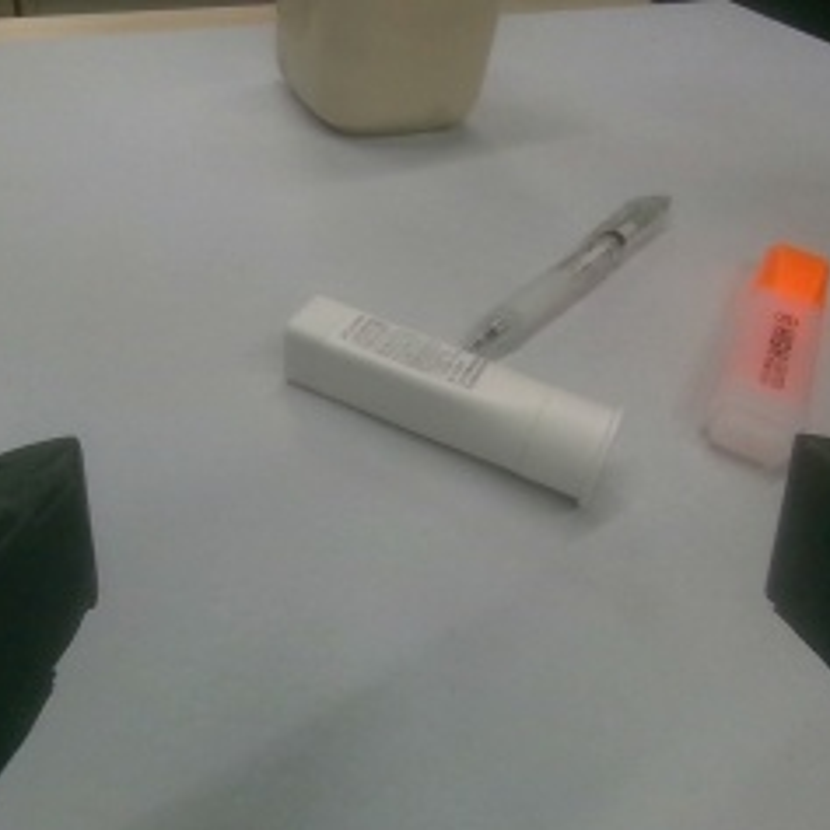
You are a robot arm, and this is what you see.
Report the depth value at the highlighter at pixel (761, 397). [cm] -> approximately 21.4 cm
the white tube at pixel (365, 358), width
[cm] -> approximately 2.4 cm
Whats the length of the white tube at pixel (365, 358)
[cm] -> approximately 8.7 cm
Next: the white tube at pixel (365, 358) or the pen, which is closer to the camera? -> the white tube
